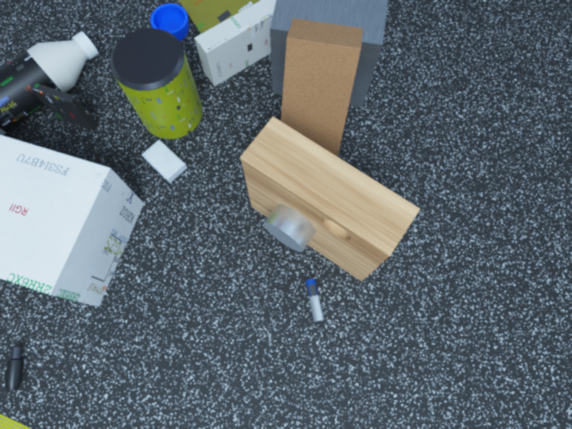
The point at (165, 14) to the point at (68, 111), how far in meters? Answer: around 0.187 metres
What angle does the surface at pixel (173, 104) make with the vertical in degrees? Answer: around 0°
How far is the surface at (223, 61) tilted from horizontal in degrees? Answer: around 90°
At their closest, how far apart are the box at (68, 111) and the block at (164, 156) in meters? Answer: around 0.074 metres
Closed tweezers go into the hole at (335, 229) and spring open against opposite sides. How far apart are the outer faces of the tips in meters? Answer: around 0.029 metres
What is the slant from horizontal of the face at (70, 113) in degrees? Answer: around 90°
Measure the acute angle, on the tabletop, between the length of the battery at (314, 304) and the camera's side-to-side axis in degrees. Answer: around 79°
